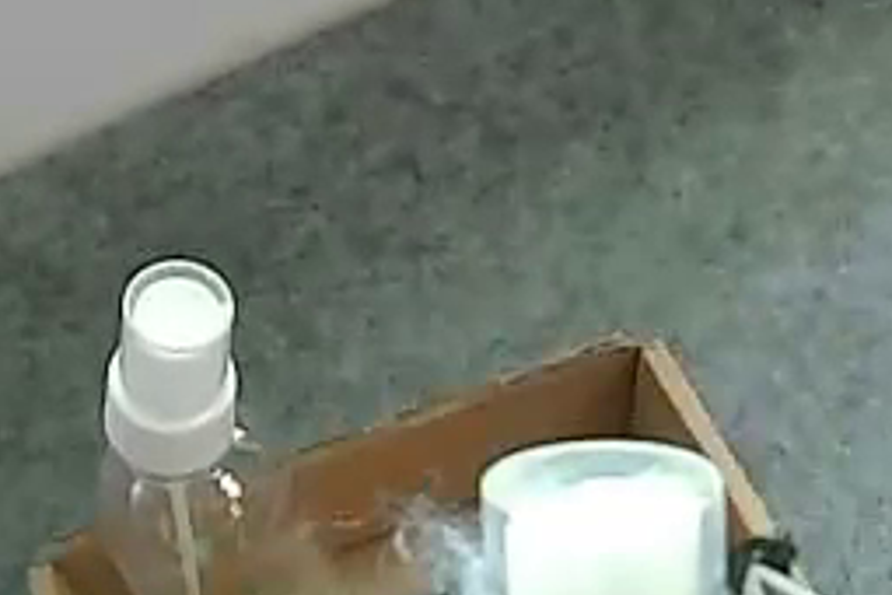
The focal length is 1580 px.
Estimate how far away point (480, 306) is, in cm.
43.4
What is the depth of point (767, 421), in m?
0.409
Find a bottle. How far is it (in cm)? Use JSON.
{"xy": [229, 575], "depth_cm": 32.7}
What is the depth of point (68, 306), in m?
0.437
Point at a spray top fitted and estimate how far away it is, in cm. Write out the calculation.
Pixel: (173, 376)
Edges: (110, 369), (236, 369)
Size in the image = 236 − 110 = 126 px
Actual size ≈ 2.1 cm
Depth = focal length × actual size / size in the image = 1580 × 2.1 / 126 = 26.3 cm
